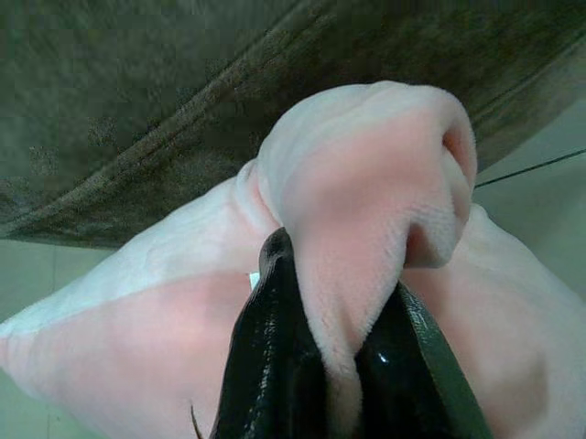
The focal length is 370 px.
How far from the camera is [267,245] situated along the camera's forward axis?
8.2 centimetres

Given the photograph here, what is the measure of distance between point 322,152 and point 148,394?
10.2 cm

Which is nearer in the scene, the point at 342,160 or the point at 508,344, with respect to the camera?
the point at 342,160

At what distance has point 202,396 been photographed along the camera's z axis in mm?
108

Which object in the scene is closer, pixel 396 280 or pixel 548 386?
pixel 396 280

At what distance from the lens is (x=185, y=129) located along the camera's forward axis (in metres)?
0.160

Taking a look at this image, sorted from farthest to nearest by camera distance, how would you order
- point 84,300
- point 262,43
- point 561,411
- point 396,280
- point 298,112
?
point 84,300 > point 262,43 > point 298,112 > point 561,411 > point 396,280

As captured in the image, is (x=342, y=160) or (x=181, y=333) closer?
(x=342, y=160)

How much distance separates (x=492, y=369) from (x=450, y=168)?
0.050 meters

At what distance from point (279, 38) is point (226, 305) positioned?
0.095 metres

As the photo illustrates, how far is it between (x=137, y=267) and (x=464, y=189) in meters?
0.131

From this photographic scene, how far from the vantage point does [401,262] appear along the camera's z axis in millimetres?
61

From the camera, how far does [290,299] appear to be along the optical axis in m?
0.061

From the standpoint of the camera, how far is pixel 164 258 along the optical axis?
0.480 ft

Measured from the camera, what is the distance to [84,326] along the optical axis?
0.157 meters

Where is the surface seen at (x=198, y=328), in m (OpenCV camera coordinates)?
(-0.030, 0.035, 0.116)

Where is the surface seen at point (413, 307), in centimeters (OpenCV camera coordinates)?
(2.0, 1.6, 6.3)

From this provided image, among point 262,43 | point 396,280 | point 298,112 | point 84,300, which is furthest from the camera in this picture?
point 84,300

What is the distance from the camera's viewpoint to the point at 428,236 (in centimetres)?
6.4

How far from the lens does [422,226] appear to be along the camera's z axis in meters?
0.062

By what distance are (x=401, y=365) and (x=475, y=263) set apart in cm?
6.5

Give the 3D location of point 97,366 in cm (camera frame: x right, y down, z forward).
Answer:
(-7.6, 5.9, 14.5)
